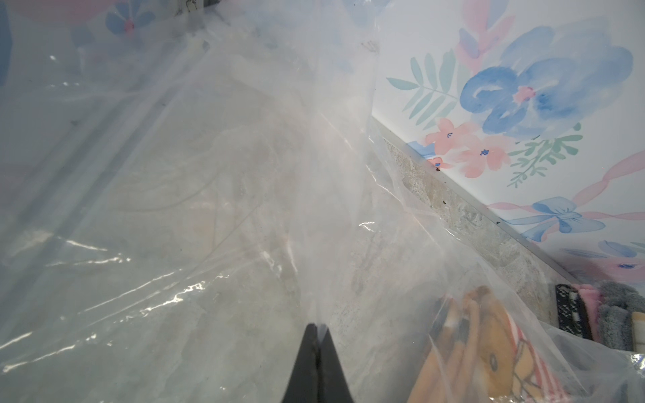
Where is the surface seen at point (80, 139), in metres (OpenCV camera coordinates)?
(-0.195, -0.051, 0.184)

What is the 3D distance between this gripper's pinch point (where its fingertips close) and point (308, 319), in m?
0.148

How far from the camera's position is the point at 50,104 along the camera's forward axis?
18.4cm

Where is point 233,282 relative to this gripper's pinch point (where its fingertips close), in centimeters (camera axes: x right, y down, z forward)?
(-7.8, 1.6, 11.2)

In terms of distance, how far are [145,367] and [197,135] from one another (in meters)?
0.186

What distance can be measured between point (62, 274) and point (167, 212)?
0.074 m

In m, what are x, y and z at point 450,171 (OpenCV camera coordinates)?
(0.243, -0.059, 0.414)

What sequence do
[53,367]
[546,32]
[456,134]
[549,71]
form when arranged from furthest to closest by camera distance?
[456,134] → [549,71] → [546,32] → [53,367]

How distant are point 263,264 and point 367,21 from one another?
28.6cm

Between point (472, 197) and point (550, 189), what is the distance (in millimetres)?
111

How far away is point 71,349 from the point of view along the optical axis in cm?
15.3

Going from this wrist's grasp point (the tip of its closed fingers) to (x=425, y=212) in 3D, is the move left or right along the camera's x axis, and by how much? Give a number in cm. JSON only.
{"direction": "right", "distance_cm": 16.4}

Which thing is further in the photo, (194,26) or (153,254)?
(194,26)

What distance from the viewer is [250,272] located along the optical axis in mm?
215

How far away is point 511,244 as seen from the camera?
0.448 meters

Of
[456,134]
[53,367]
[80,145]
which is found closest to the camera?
[53,367]

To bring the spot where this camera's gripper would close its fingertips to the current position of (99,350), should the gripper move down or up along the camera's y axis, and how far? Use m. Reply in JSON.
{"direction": "down", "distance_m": 0.045}

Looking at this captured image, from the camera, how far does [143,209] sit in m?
0.188

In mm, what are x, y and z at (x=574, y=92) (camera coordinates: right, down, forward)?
(301, -124, 264)

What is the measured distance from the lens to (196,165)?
0.702ft

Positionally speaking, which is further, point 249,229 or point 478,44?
point 478,44

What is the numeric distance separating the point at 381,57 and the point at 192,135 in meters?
0.247

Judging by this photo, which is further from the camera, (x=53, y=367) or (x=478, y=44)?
(x=478, y=44)

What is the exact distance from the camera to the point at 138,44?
0.243 metres

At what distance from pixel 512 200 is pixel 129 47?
0.624 meters

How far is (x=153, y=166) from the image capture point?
19.8cm

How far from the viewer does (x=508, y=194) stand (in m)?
0.425
